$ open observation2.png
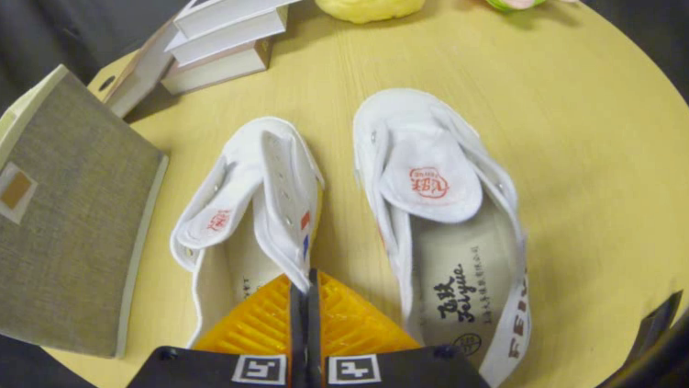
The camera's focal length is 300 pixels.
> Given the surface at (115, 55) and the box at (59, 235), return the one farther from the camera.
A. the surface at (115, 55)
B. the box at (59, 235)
A
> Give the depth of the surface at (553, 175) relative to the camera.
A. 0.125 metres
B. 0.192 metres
B
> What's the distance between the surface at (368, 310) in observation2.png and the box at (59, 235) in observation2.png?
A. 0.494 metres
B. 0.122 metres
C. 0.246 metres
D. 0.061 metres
C
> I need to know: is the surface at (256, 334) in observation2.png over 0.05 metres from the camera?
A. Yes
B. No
A
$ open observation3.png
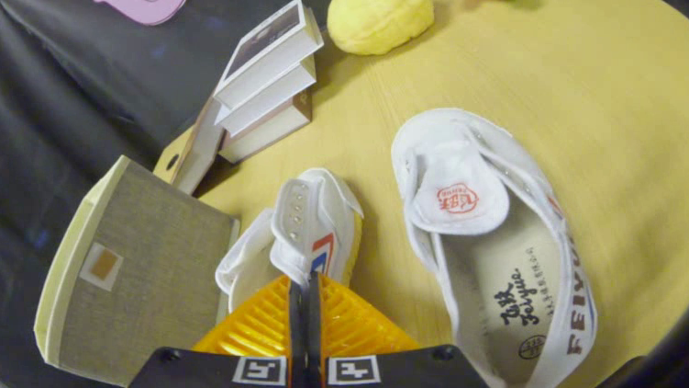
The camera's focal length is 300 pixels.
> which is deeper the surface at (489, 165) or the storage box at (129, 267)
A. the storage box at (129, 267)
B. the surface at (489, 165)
A
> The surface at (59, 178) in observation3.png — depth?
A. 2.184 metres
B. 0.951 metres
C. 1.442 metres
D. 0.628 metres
D
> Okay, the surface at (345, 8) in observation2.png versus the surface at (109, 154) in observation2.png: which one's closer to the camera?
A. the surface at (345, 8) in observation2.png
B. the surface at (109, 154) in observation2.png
B
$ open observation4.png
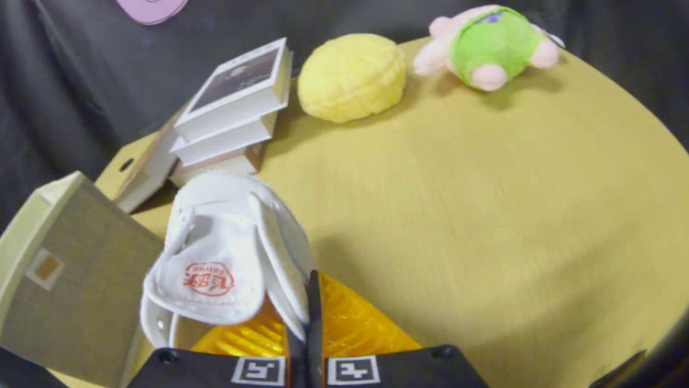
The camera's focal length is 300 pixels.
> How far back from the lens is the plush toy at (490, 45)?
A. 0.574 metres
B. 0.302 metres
B
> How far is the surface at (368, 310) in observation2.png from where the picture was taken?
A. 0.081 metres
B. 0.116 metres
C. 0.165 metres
B
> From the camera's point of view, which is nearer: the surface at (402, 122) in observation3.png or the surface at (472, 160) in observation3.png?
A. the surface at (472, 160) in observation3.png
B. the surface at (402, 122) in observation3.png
A
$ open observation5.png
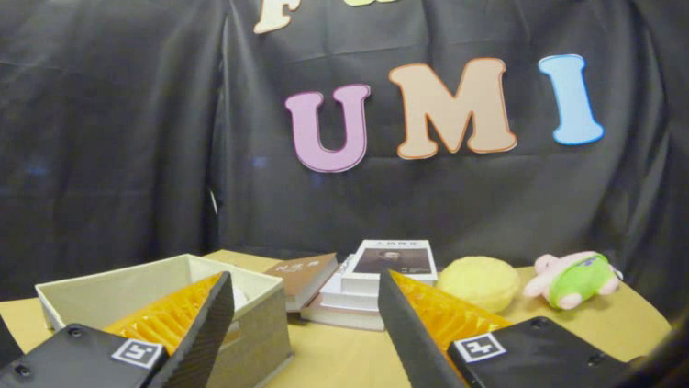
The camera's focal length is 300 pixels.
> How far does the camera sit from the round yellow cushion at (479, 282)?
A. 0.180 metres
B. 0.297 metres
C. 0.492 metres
C
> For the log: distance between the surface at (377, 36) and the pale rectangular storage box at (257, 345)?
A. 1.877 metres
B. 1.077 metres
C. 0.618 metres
B
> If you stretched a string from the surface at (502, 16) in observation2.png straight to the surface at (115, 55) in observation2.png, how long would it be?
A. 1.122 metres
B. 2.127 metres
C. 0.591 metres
A
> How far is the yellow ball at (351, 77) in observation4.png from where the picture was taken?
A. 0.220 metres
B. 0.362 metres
B
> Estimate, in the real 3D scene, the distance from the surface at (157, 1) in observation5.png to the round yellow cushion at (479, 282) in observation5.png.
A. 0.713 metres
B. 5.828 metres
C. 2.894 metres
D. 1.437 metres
D
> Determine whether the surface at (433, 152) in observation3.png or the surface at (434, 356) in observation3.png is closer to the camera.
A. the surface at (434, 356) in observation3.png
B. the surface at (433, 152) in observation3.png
A
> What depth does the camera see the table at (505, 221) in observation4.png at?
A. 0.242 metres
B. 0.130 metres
A
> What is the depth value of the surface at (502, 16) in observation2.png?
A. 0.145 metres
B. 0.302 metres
B
